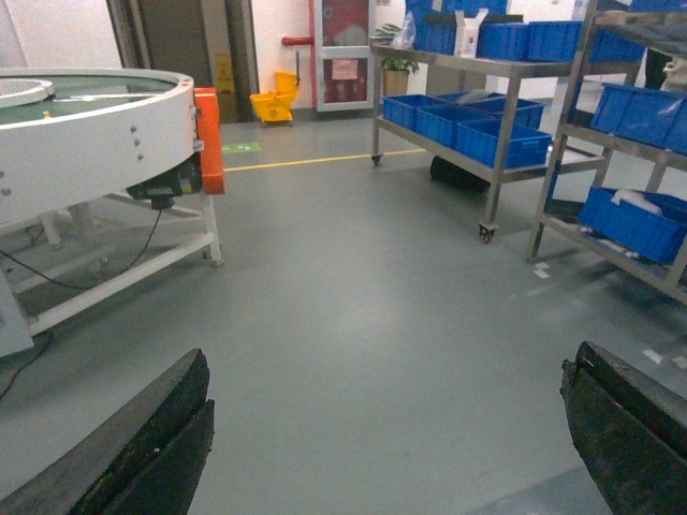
Is the surface at (508,160) more distant from the camera than 1 m?
Answer:
yes
depth of the surface at (644,380)
No need to be exact. Reply in plain English.
Answer:
The photo places the surface at (644,380) at a depth of 0.1 m.
What is the distance between the camera and the surface at (35,338)? No need to be exact. Reply in plain English.
Answer:
The estimated depth of the surface at (35,338) from the camera is 1.7 m.
Measure how much further back the surface at (209,197) is relative to the surface at (189,464). No need to be exact. Reply in plain English.
Answer:
The extra depth of the surface at (209,197) over the surface at (189,464) is 2.0 m.
Does the surface at (594,32) appear closer to the camera than the surface at (569,37) in this picture?
Answer:
yes
How far is the surface at (189,464) located from the surface at (644,380)? No need to be exact. Reply in plain English.
Answer:
The distance from the surface at (189,464) to the surface at (644,380) is 0.1 m.
Give an estimate of the distance between the surface at (594,32) and the surface at (569,37). No need to be exact. Reply in plain English.
Answer:
The distance of the surface at (594,32) from the surface at (569,37) is about 0.4 m.
